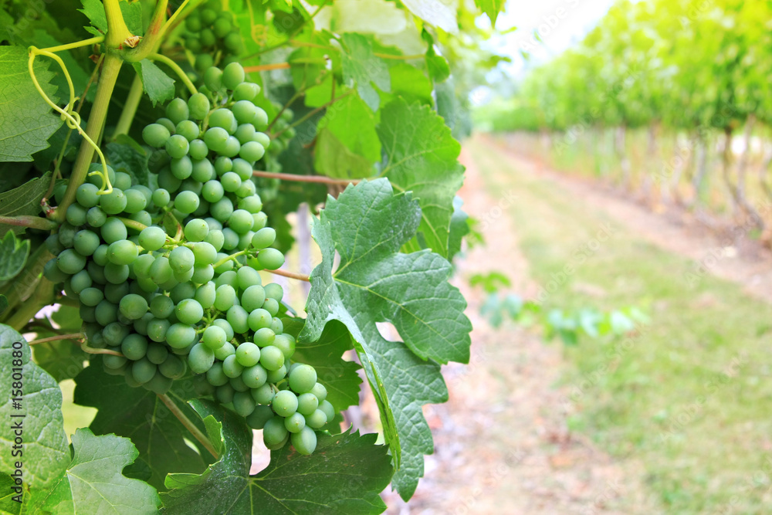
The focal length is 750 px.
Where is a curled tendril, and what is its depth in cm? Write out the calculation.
Position in the image: (69, 111)
Edges: (34, 46), (111, 191)
Size in pixels = sqrt((111 - 34)**2 + (191 - 46)**2) = 164 px
Physical size ~ 6.3 cm
Depth = focal length * physical size / size in pixels = 750 * 6.3 / 164 = 28.8 cm
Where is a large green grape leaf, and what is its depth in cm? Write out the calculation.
Position in the image: (391, 302)
Edges: (359, 184), (412, 492)
Size in pixels = sqrt((412 - 359)**2 + (492 - 184)**2) = 313 px
Physical size ~ 14.7 cm
Depth = focal length * physical size / size in pixels = 750 * 14.7 / 313 = 35.2 cm
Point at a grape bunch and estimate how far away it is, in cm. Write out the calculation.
Position in the image: (192, 267)
Edges: (152, 125), (269, 446)
Size in pixels = sqrt((269 - 152)**2 + (446 - 125)**2) = 342 px
Physical size ~ 13.3 cm
Depth = focal length * physical size / size in pixels = 750 * 13.3 / 342 = 29.2 cm
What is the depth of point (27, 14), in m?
0.335
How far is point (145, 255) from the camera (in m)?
0.278
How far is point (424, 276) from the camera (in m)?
0.355
